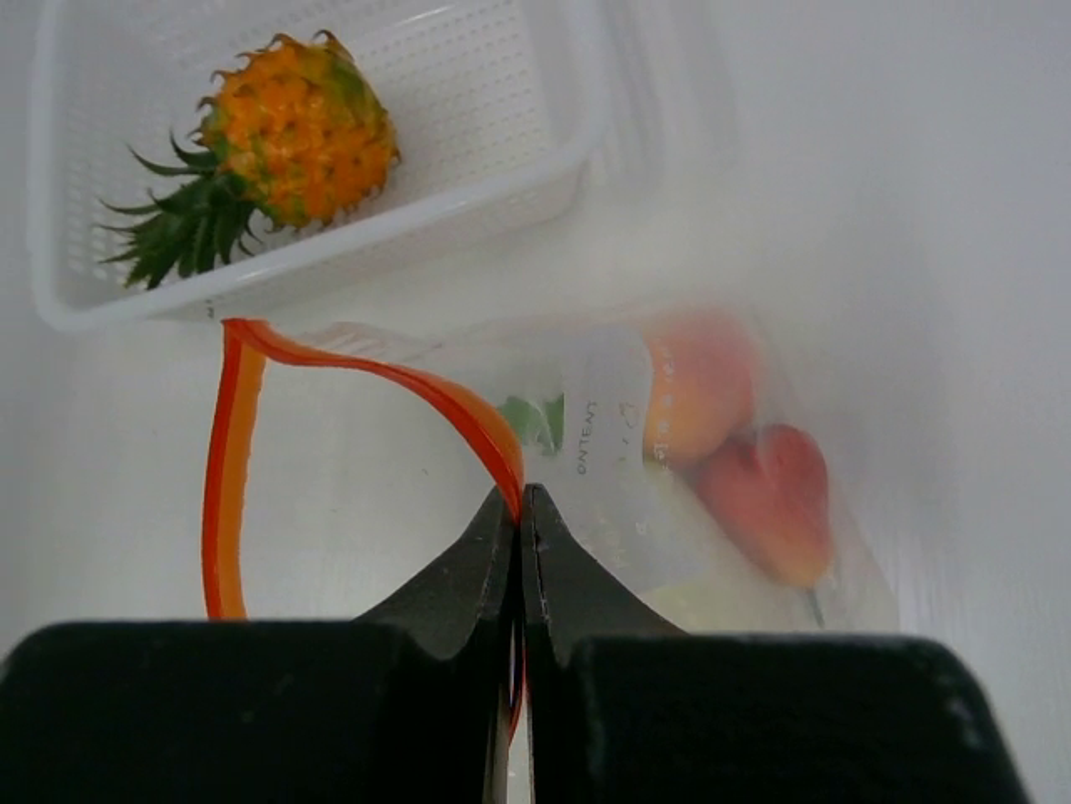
If sunlight bounced off a mirror at the pineapple and landed on the red fruit at pixel (770, 494), which way in the frame would the reflected light travel, left or right?
Right
Which way should a wrist camera swing, right or left, to re-center its view from the red fruit at pixel (770, 494) to the pineapple?
Left
